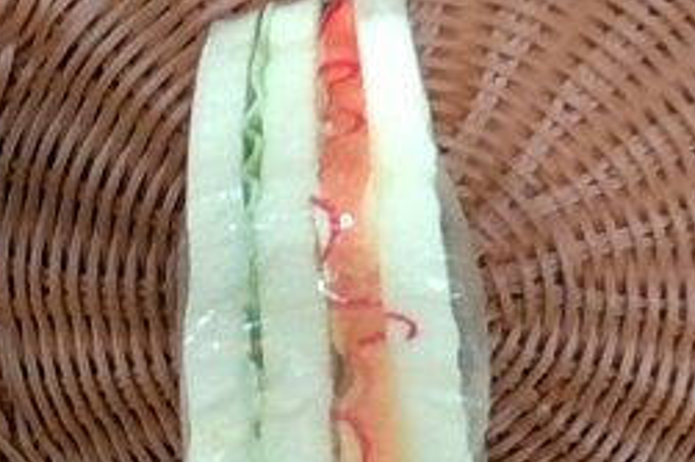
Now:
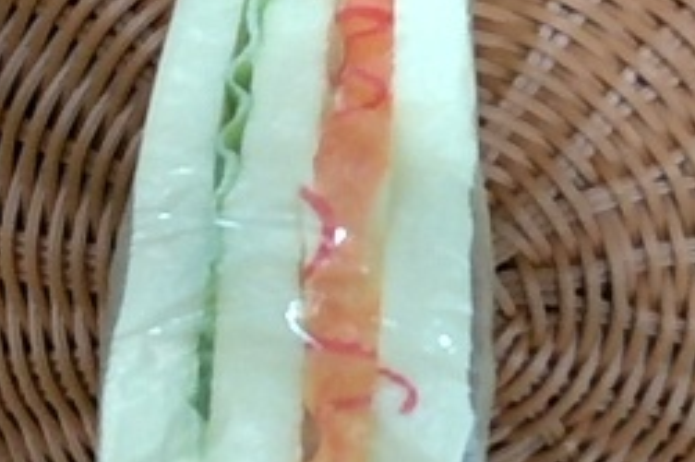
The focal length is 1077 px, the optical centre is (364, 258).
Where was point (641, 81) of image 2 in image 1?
[567, 107]
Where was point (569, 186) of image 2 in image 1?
[519, 195]
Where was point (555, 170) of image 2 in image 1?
[507, 183]
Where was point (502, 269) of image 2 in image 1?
[475, 265]
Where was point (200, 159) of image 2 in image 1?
[232, 185]
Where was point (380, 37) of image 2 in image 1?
[353, 80]
